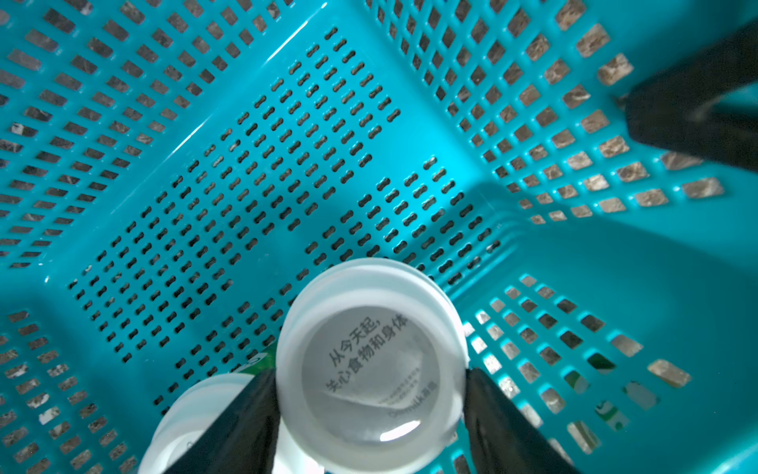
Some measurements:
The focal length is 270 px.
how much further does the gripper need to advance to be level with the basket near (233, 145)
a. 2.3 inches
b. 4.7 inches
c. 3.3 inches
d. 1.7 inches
b.
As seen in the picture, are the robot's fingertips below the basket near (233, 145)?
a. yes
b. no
a.
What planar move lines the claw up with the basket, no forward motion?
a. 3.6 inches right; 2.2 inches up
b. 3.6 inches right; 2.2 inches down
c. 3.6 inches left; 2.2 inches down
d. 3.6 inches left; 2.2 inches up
d.
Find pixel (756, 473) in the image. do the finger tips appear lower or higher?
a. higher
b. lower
a.
